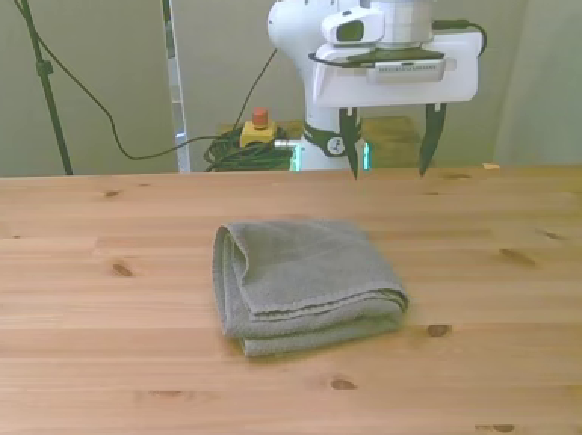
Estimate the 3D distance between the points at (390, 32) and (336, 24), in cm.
6.4
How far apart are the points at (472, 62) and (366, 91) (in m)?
0.125
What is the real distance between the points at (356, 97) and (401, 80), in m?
0.056
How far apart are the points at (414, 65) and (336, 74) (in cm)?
9.2
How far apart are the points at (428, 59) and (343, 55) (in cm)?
10.2
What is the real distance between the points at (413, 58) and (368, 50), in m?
0.054
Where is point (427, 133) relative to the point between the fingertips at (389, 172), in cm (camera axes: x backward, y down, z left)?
3.7, -4.6, -3.8
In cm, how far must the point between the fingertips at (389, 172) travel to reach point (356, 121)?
9.0
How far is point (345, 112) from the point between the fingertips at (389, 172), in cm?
10.7
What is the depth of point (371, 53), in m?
0.694
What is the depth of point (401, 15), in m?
0.653
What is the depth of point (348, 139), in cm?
75.5
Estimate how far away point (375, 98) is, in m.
0.722
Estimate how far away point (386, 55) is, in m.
0.689
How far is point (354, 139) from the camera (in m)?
0.754
